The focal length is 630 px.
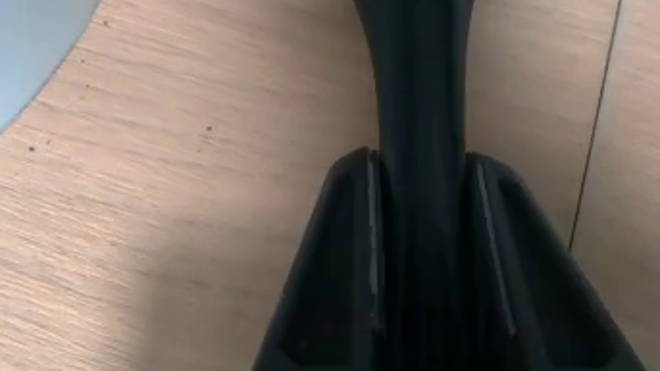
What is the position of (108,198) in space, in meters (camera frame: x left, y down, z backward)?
(0.051, 0.003, -0.149)

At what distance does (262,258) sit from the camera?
143 mm

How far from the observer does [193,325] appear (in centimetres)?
13.7

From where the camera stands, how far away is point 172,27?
0.546 ft

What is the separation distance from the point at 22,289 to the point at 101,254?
1.7cm

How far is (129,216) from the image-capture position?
0.147m

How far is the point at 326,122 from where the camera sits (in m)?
0.158

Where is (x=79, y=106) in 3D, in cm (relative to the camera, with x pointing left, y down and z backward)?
(6.0, -1.9, -15.7)

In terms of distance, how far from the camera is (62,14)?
0.153 m

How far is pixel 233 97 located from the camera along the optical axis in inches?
6.32

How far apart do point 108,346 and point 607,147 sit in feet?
0.421

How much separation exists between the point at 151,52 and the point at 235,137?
0.032 metres

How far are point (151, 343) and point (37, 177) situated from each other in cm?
4.8

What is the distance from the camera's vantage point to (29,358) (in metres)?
0.133

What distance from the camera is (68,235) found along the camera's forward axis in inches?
5.69

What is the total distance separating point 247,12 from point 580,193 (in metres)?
0.098

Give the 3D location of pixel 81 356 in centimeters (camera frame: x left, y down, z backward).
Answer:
(5.1, 3.5, -13.3)

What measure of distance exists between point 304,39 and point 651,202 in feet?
0.322
